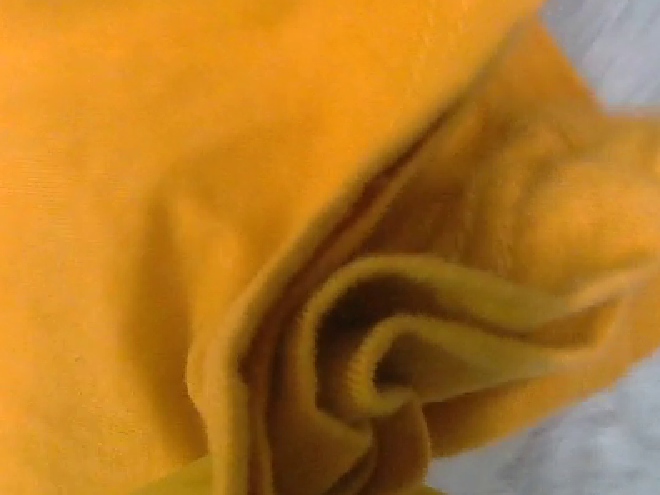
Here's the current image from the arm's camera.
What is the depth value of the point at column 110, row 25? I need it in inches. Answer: 4.8 in.
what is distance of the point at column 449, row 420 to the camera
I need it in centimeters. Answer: 10.4 cm.
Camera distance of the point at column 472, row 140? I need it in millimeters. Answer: 105 mm.
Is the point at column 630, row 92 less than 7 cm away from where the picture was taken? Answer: No.
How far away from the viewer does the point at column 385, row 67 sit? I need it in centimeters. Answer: 10.9 cm.
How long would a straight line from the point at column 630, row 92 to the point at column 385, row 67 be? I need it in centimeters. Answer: 3.8 cm.
